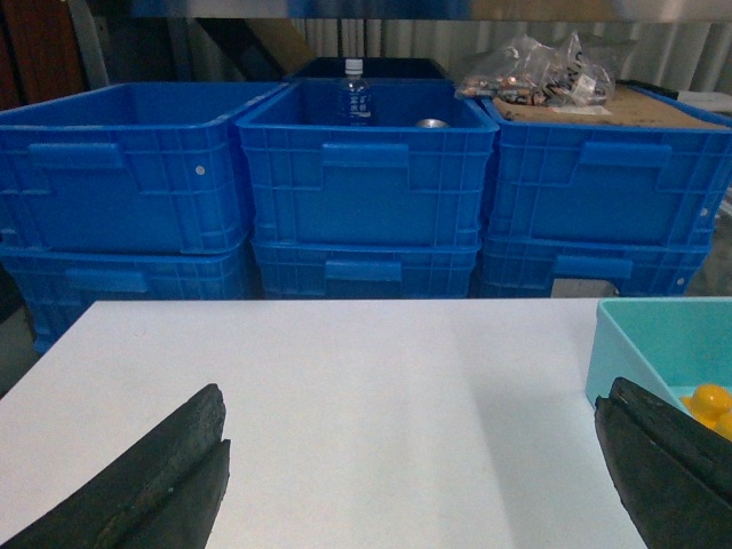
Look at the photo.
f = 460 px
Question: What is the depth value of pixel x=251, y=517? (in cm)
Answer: About 33.9 cm.

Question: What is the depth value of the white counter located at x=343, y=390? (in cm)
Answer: About 45.8 cm.

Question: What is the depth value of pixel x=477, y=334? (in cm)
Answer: About 53.8 cm.

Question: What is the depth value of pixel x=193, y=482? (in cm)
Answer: About 8.7 cm.

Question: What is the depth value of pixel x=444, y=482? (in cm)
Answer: About 36.5 cm.

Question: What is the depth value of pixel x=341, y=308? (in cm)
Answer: About 58.2 cm.

